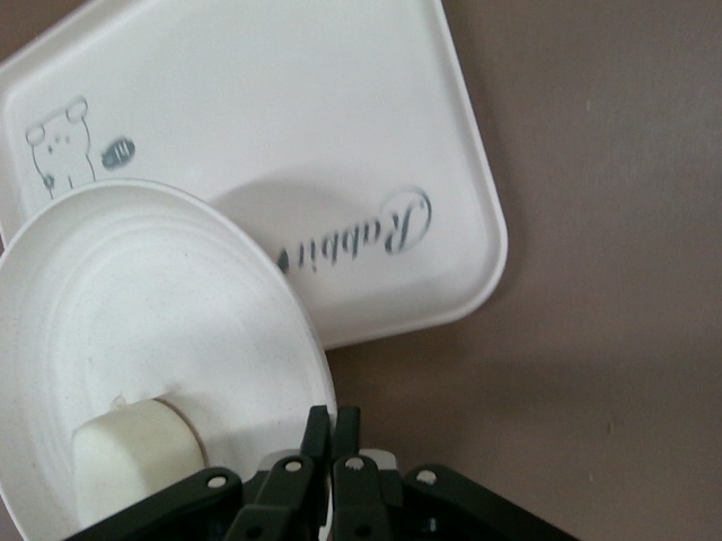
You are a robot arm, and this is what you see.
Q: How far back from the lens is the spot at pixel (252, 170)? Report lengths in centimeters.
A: 22.8 cm
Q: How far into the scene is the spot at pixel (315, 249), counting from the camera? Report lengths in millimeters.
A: 219 mm
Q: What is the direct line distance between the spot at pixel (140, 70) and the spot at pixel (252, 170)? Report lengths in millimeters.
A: 93 mm
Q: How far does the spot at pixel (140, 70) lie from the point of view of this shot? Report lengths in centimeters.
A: 24.5 cm
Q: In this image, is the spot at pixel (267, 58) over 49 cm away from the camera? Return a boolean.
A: False
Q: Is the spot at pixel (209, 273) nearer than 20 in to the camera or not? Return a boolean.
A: True
